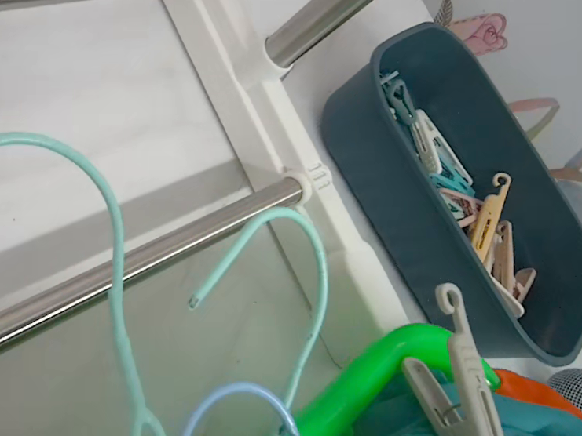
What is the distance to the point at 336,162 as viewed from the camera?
0.448 m

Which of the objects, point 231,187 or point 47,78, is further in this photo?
point 231,187

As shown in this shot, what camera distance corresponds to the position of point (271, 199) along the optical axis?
0.336m

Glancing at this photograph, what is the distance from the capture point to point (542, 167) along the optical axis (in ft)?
1.721

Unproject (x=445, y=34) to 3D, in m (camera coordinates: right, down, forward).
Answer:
(0.120, -0.145, 0.498)

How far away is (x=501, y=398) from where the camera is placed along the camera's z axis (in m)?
0.292

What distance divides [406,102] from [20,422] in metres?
0.399

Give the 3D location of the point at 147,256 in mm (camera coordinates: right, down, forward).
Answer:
(-72, 18, 261)

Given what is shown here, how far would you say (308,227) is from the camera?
1.190ft

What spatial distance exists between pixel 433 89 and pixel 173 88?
0.268 m

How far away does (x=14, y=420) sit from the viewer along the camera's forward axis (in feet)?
0.735

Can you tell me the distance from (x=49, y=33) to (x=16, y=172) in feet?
0.309

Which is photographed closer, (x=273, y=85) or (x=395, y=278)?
(x=273, y=85)

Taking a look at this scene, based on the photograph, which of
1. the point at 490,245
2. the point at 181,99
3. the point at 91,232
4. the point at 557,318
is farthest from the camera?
the point at 490,245

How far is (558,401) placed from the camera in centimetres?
32.0

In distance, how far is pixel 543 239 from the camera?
1.764 feet

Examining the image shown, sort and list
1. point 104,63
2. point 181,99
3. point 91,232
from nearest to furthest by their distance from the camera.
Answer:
point 91,232, point 104,63, point 181,99

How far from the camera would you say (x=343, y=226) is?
360 millimetres

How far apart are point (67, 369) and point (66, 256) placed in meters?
0.055

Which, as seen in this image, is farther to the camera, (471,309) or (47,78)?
(471,309)

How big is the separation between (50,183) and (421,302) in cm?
29.7

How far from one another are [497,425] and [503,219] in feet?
1.066

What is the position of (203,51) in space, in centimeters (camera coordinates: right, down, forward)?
(-6.0, -10.9, 36.4)
